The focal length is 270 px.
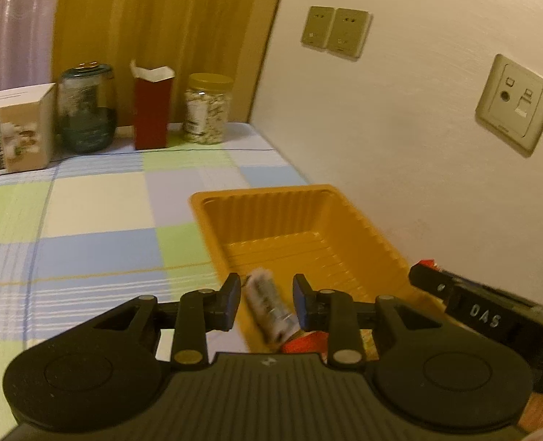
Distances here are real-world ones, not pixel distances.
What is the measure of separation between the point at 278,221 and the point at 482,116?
29.7 centimetres

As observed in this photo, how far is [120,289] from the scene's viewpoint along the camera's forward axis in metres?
0.253

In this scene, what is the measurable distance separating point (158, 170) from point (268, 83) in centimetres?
35.2

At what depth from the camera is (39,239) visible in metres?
0.262

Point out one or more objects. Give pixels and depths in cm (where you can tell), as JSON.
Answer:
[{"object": "dark glass jar", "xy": [86, 108]}, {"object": "orange ribbed plastic tray", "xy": [275, 216], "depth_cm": 36.0}, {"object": "white carton", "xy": [19, 128]}, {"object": "open red box", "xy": [154, 108], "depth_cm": 43.5}, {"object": "wall", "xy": [402, 147], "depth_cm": 33.6}]

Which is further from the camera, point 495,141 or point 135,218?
point 135,218

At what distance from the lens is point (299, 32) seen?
0.472m

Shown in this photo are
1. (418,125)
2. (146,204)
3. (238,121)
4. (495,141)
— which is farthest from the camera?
(238,121)

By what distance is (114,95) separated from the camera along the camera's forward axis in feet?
1.365

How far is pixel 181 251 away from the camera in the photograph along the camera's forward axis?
0.317 metres

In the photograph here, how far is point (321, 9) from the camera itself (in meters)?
0.398

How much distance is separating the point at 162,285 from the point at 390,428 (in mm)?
277

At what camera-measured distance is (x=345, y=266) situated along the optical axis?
359 mm

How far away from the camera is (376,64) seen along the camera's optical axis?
34.0 cm

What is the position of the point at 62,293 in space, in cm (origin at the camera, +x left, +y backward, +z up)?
(22.4, -22.2, -8.1)

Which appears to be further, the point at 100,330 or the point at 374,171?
the point at 374,171

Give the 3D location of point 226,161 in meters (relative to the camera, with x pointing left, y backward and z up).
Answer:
(0.086, -0.513, 0.113)

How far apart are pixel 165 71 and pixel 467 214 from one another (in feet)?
1.827
